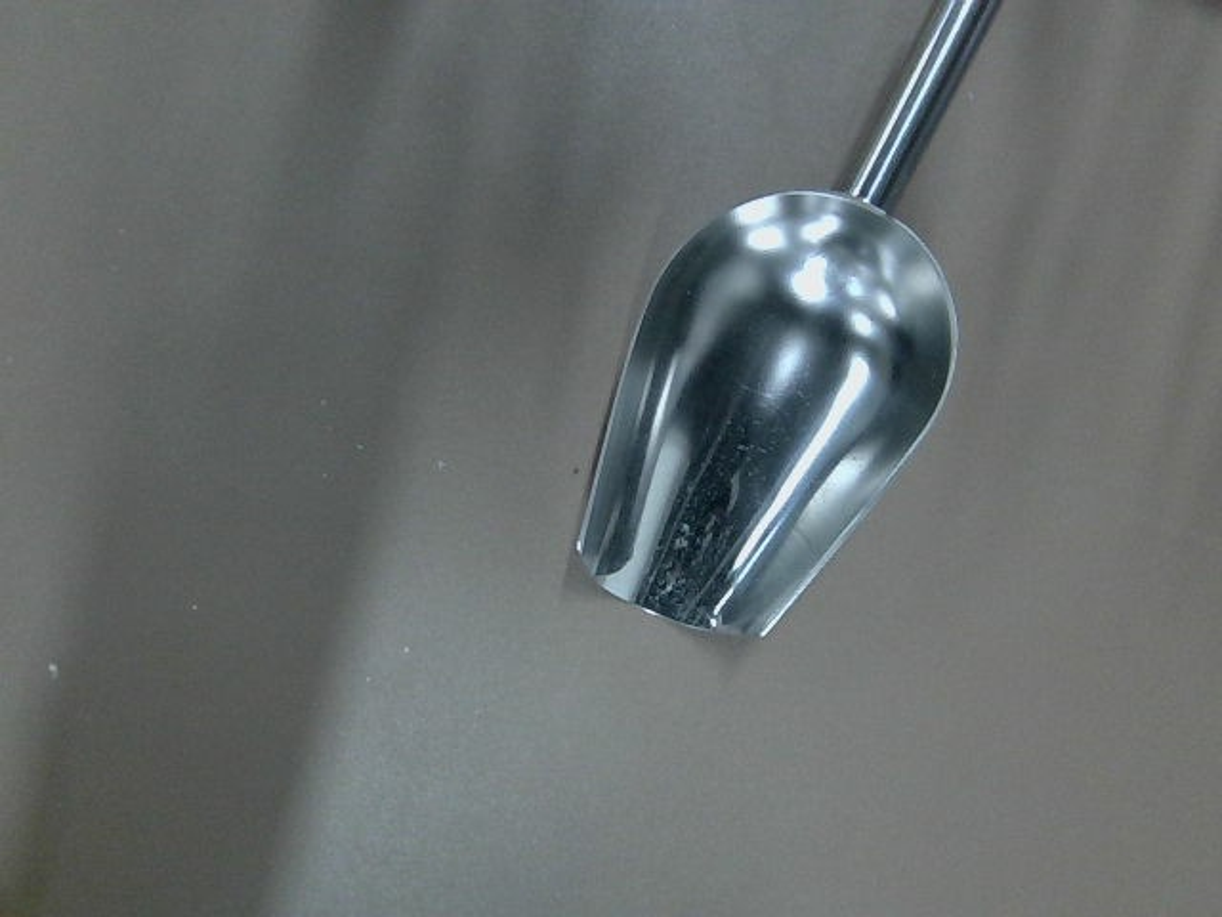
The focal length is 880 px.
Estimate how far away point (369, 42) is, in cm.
28.7
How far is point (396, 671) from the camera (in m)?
0.300
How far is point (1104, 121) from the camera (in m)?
0.315
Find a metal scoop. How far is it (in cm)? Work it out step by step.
Position in the image: (787, 377)
Edge pixels: (684, 247), (953, 361)
Apparent size = √((953 - 684)² + (361 - 247)²) = 292 px
Actual size ≈ 8.9 cm
Distance from the camera = focal length × actual size / apparent size = 880 × 8.9 / 292 = 26.8 cm
